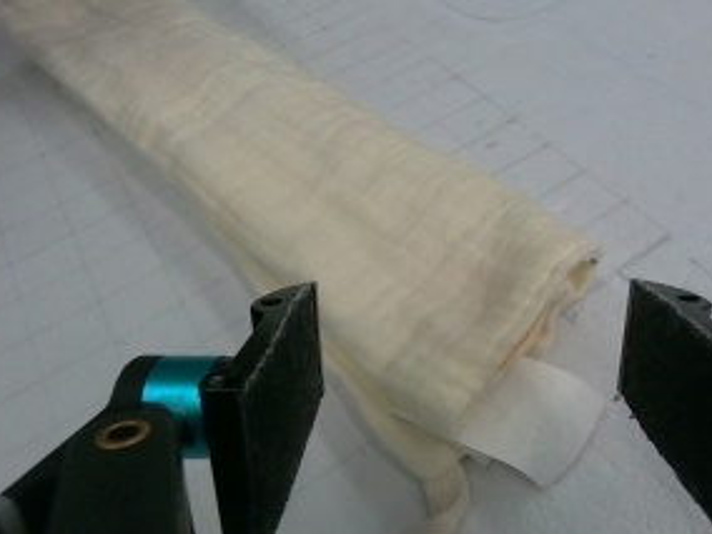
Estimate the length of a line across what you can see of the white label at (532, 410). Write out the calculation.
Actual size ≈ 3.0 cm
Endpoints: (507, 462), (555, 366)
Size in the image = √((555 − 507)² + (462 − 366)²) = 107 px
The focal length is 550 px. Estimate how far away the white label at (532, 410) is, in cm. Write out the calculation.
Depth = focal length × actual size ÷ size in the image = 550 × 3.0 ÷ 107 = 15.4 cm
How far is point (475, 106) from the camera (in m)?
0.223
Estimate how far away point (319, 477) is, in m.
0.143
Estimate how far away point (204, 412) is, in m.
0.066
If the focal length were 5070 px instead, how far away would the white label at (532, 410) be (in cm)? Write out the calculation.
Depth = focal length × actual size ÷ size in the image = 5070 × 3.0 ÷ 107 = 142.1 cm
